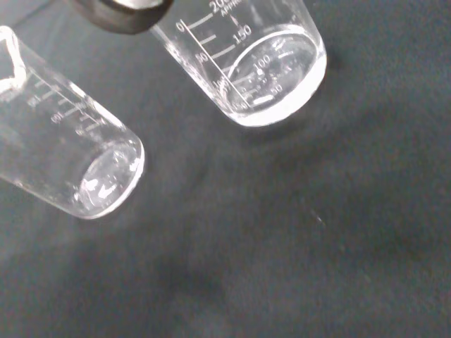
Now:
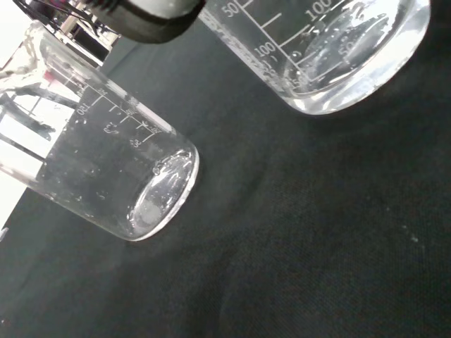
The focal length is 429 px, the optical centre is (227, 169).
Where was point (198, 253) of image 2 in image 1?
[158, 228]
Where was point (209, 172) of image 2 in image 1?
[156, 162]
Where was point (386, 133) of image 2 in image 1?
[299, 148]
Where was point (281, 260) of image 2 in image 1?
[231, 234]
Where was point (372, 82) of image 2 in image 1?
[288, 110]
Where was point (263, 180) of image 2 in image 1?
[208, 173]
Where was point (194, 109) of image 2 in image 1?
[127, 99]
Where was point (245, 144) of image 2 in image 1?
[187, 141]
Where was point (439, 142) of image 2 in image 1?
[332, 159]
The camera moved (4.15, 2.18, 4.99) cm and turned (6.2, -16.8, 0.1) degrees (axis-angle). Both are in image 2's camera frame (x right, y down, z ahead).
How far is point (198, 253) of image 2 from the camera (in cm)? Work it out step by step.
Match in image 1: (158, 228)
Lens distortion: small
With the camera's turn undone = (158, 228) rotated by (-6.2, 16.8, -0.1) degrees = (285, 276)
Disparity in x = 285 - 198 = 87 px
Pixels from centre = 285 - 227 = 58 px
Depth = (focal length * move right - pixels from centre * move ahead) / disparity = (429 * 4.15 - 58 * 4.99) / 87 = (1780.35 - 289.42) / 87 = 1490.93 / 87 = 17.1 cm
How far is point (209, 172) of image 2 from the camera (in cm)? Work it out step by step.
Match in image 1: (156, 162)
Lens distortion: small
With the camera's turn undone = (156, 162) rotated by (-6.2, 16.8, -0.1) degrees = (283, 209)
Disparity in x = 283 - 209 = 74 px
Pixels from centre = 283 - 227 = 56 px
Depth = (focal length * move right - pixels from centre * move ahead) / disparity = (429 * 4.15 - 56 * 4.99) / 74 = (1780.35 - 279.44) / 74 = 1500.91 / 74 = 20.3 cm
